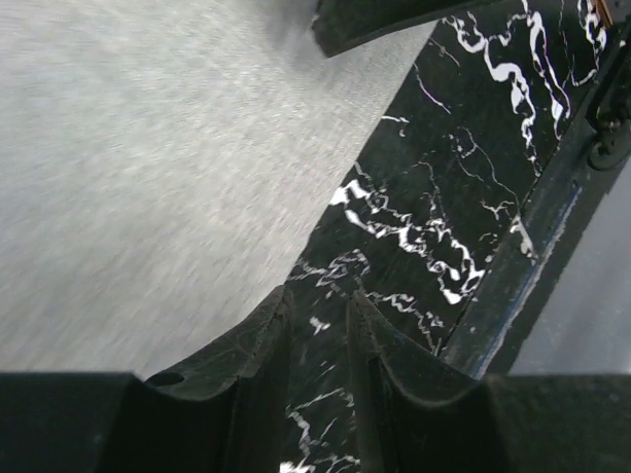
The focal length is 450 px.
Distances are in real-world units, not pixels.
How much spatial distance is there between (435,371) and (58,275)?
0.526 ft

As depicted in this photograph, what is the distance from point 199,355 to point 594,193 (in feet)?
1.55

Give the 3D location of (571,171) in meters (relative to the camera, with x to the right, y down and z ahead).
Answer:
(0.237, -0.060, 0.404)

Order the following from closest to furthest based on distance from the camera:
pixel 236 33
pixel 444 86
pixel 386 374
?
pixel 386 374 < pixel 236 33 < pixel 444 86

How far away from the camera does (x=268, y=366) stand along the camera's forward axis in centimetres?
9.1

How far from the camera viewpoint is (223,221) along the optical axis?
214mm

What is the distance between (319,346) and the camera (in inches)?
10.89

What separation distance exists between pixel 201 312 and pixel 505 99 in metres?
0.26

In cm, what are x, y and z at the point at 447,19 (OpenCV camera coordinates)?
(8.0, -13.1, 26.7)

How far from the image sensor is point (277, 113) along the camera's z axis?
0.704 ft

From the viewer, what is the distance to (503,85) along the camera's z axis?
1.029 feet

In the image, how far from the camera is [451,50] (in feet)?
0.90

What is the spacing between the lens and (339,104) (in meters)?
0.23

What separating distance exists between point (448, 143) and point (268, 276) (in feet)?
0.50

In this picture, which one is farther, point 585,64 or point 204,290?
point 585,64

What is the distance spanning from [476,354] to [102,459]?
1.319 ft

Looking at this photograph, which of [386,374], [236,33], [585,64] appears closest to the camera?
[386,374]

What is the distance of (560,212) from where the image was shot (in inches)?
16.19

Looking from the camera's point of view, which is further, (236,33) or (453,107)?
(453,107)

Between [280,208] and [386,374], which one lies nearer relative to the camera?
[386,374]

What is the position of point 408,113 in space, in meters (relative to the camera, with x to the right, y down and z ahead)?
(0.056, -0.074, 0.267)

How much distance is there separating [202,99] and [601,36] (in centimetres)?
36.1

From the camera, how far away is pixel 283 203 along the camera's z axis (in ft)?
0.75
